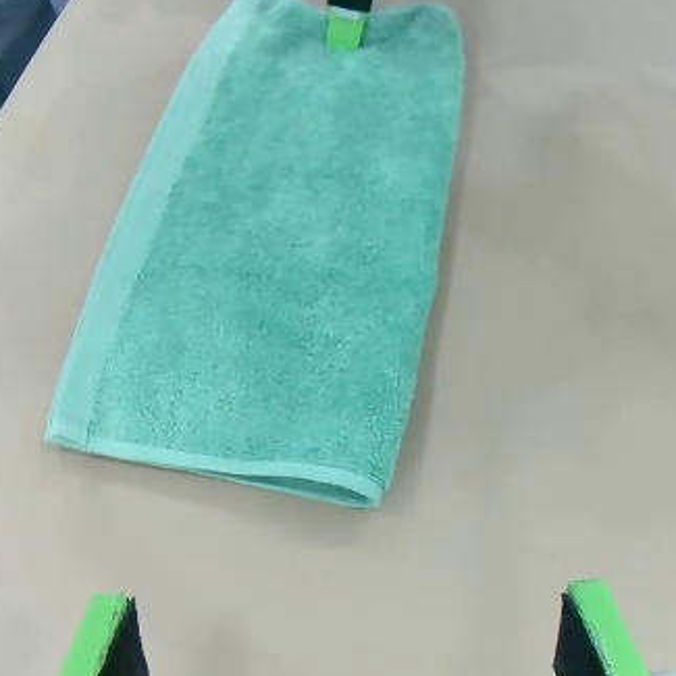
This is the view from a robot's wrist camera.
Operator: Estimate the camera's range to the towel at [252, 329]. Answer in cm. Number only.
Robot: 37.9
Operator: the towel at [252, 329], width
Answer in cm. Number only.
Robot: 17.9
